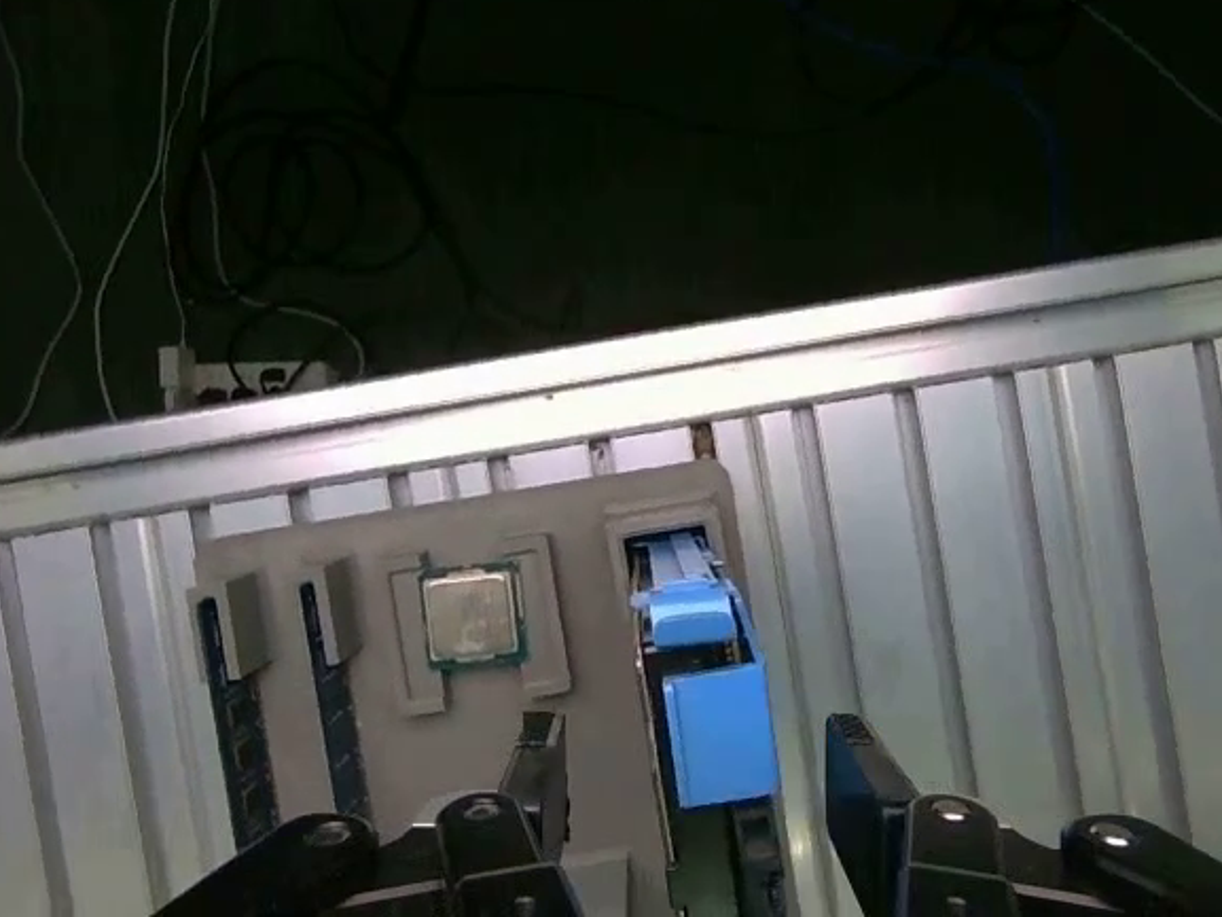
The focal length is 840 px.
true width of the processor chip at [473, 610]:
3 centimeters
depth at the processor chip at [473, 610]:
30 centimeters
